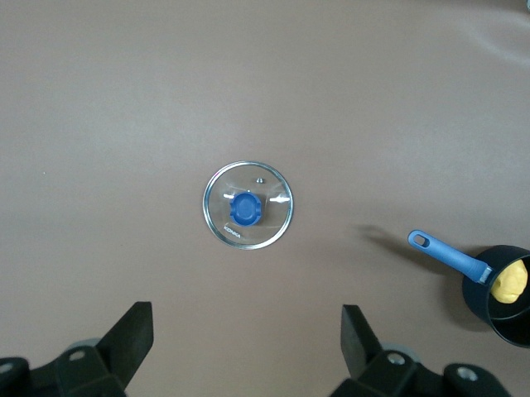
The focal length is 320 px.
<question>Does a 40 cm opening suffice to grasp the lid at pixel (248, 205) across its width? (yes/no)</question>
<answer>yes</answer>
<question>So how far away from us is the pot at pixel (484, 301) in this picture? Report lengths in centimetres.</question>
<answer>It's 55.3 cm away.</answer>
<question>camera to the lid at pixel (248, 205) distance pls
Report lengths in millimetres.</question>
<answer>Estimated at 569 mm.</answer>
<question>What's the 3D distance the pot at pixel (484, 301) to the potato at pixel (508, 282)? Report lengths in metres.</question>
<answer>My estimate is 0.060 m.</answer>
